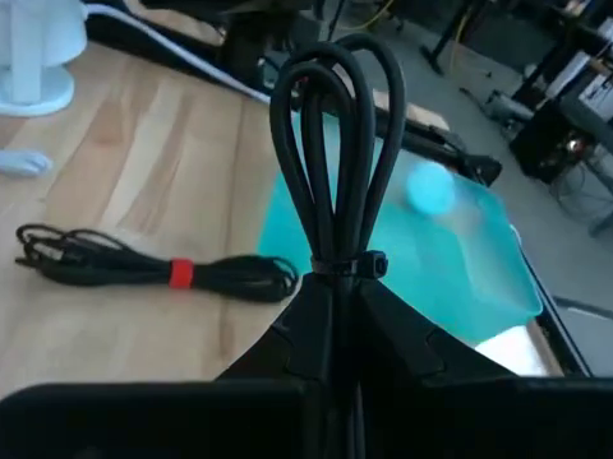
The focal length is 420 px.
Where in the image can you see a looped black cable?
(331, 152)

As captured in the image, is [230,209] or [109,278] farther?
[230,209]

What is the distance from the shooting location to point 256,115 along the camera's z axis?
1.728 ft

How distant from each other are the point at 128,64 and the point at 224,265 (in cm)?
32.5

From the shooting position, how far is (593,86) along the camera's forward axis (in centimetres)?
331.4

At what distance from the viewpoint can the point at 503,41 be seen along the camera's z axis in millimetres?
4524

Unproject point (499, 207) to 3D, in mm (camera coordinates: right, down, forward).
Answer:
(218, -25, 465)

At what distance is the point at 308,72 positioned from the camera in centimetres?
10.1

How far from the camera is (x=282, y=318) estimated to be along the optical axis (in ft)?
0.268

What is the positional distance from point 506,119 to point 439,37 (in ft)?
4.523

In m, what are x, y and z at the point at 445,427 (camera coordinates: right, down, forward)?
(0.018, 0.025, 0.053)

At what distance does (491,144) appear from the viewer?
3421mm

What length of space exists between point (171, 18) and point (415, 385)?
663 mm

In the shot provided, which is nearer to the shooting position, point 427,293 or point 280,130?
point 280,130

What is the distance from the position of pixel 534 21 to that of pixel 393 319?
539.8 cm

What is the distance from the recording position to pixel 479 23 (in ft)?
14.675

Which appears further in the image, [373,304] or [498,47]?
[498,47]

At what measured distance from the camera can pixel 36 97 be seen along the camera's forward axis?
365mm
